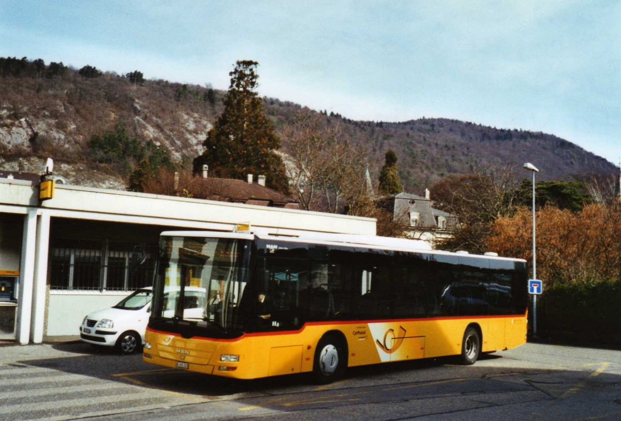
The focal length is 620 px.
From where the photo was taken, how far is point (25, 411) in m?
8.87

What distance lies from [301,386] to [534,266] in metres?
18.9

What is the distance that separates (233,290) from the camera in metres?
10.5

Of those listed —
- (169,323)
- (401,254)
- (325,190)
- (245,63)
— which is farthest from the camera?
(245,63)

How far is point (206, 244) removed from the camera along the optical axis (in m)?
11.0

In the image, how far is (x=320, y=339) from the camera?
11984 mm

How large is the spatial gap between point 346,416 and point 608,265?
25.0m

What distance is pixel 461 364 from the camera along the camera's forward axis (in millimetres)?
16266

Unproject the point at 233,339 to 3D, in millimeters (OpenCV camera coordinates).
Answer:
(-1299, 2172, 10359)

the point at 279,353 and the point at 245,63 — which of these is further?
the point at 245,63

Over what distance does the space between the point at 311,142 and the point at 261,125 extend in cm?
2679

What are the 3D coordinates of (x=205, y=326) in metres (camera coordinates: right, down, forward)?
(-1.80, 1.99, 10.58)

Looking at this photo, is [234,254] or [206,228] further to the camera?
[206,228]

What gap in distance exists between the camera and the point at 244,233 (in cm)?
1096

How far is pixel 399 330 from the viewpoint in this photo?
1387 centimetres

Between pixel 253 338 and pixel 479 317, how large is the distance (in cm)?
823

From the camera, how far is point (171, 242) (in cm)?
1149

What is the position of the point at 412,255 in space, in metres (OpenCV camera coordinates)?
(2.39, 1.07, 14.50)

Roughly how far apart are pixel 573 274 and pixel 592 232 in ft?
7.40

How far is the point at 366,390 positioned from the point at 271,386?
182cm

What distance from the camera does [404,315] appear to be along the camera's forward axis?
46.0 ft

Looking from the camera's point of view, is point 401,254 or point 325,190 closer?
point 401,254

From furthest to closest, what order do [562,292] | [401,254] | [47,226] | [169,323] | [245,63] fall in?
1. [245,63]
2. [562,292]
3. [47,226]
4. [401,254]
5. [169,323]
